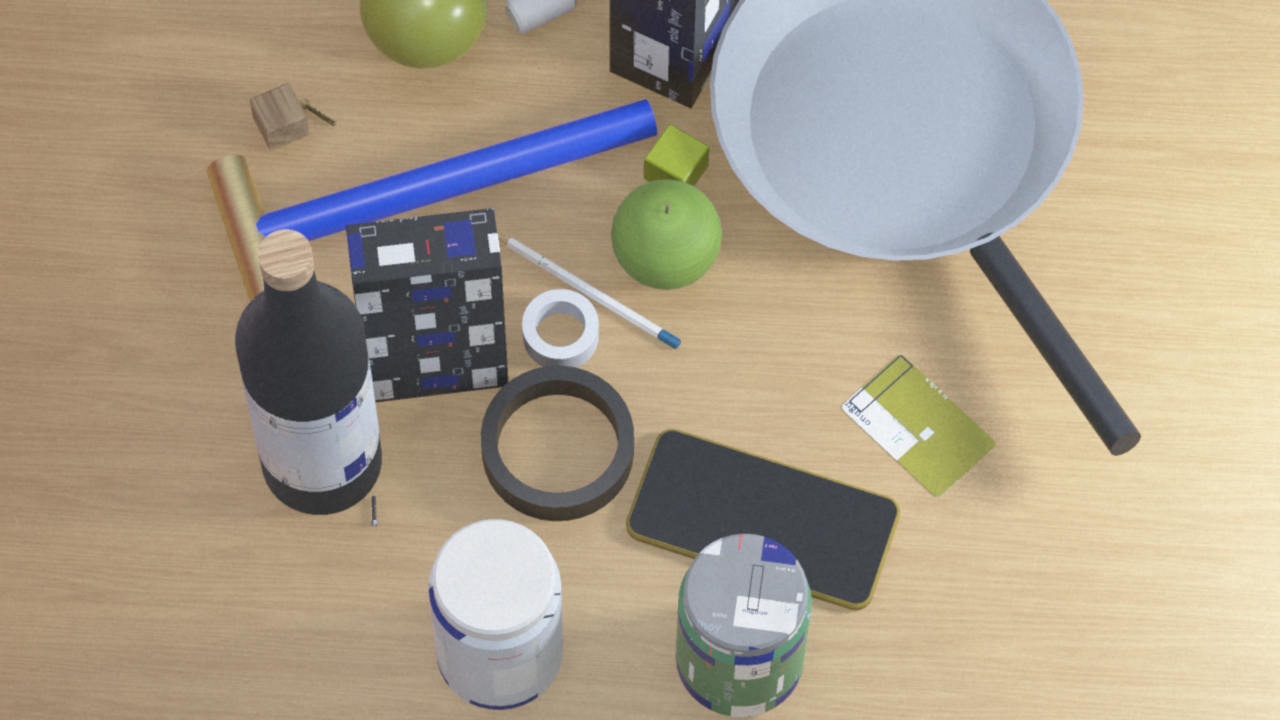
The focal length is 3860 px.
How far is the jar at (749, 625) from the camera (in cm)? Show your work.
Real size ≈ 7.8 cm
Edges: (677, 622), (808, 628)
Apparent size = √((808 − 677)² + (628 − 622)²) = 131 px
Distance = focal length × real size / apparent size = 3860 × 7.8 / 131 = 229.8 cm
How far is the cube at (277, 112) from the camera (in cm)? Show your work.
Real size ≈ 3.5 cm
Edges: (268, 91), (290, 142)
Apparent size = √((290 − 268)² + (142 − 91)²) = 56 px
Distance = focal length × real size / apparent size = 3860 × 3.5 / 56 = 241.2 cm
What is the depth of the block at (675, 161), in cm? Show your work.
Real size ≈ 3.7 cm
Edges: (651, 148), (700, 176)
Apparent size = √((700 − 651)² + (176 − 148)²) = 56 px
Distance = focal length × real size / apparent size = 3860 × 3.7 / 56 = 255.0 cm
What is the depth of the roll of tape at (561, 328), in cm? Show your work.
Real size ≈ 4.8 cm
Edges: (522, 328), (598, 328)
Apparent size = 598 − 522 = 76 px
Distance = focal length × real size / apparent size = 3860 × 4.8 / 76 = 243.8 cm
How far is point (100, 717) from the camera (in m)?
2.350
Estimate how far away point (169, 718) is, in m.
2.350
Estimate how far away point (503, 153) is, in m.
2.478
